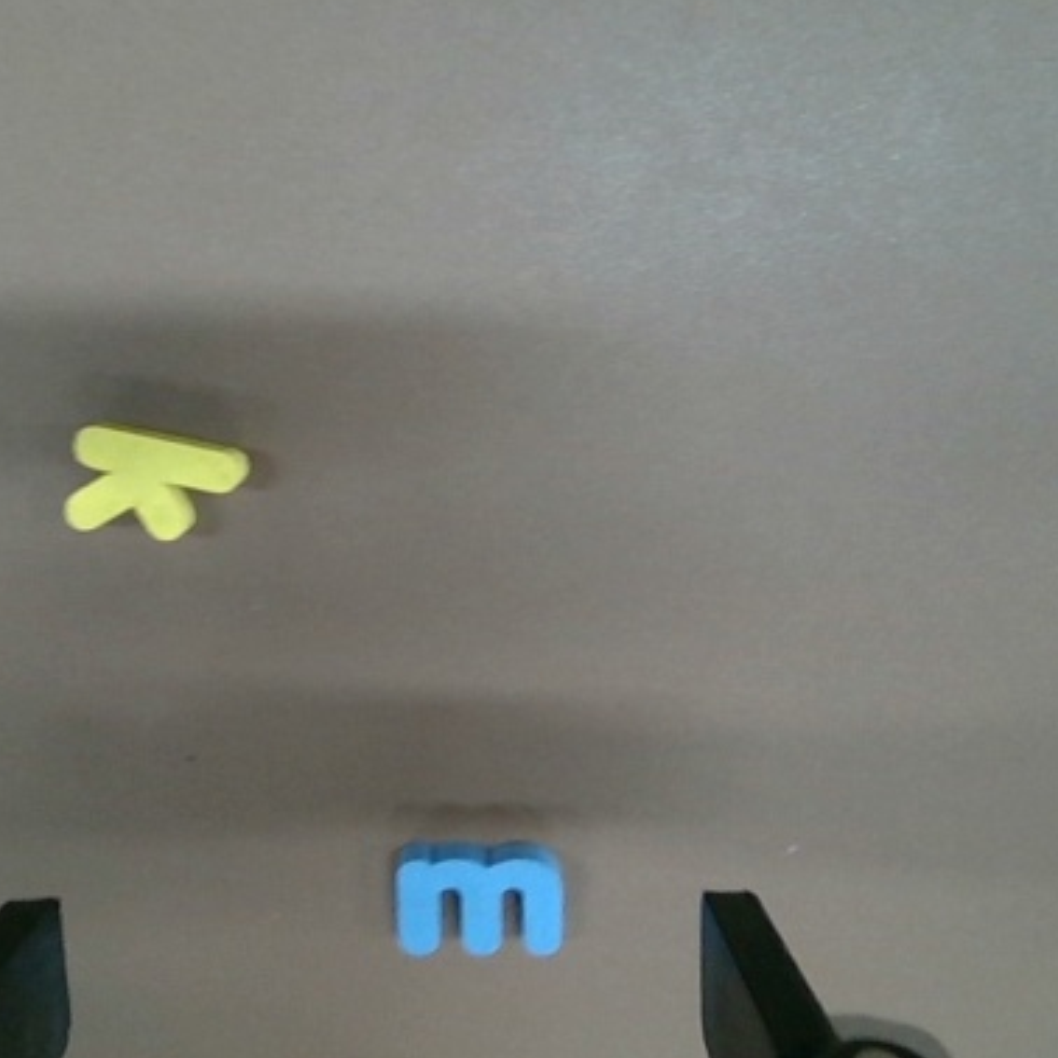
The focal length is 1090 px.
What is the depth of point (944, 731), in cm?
23.3
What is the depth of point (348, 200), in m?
0.210
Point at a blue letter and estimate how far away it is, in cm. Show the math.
Position in the image: (477, 902)
Endpoints: (396, 899), (566, 899)
Span in the image = 566 - 396 = 170 px
True span ≈ 3.8 cm
Depth = focal length × true span / span in the image = 1090 × 3.8 / 170 = 24.4 cm
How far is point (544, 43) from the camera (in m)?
0.203
